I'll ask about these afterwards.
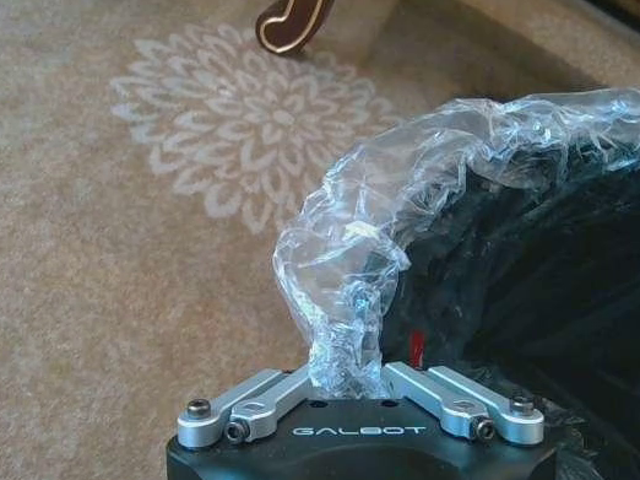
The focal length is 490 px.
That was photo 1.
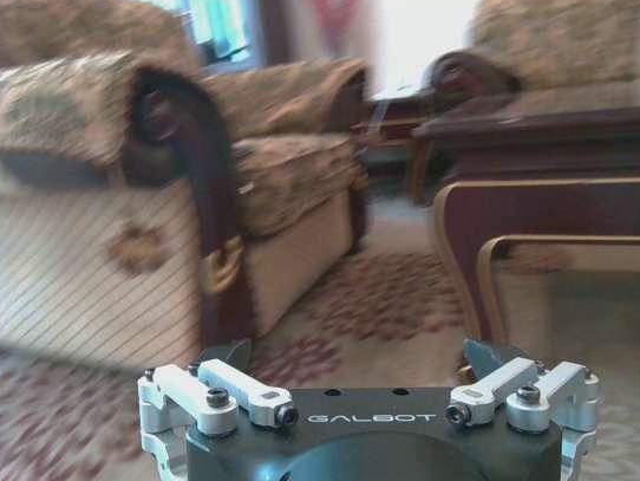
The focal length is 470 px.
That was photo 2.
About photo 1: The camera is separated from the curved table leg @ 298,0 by 72.3 cm.
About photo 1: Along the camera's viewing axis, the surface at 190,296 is 48.6 cm out.
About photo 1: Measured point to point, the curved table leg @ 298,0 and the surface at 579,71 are 88.0 cm apart.
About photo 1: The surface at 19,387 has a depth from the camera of 38.4 cm.
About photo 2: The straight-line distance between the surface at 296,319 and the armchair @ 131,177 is 66.1 cm.
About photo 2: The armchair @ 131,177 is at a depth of 72.9 cm.
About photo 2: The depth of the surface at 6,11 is 113.7 cm.
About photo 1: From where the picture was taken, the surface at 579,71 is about 124.8 cm away.
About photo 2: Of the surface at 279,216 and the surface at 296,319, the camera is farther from the surface at 296,319.
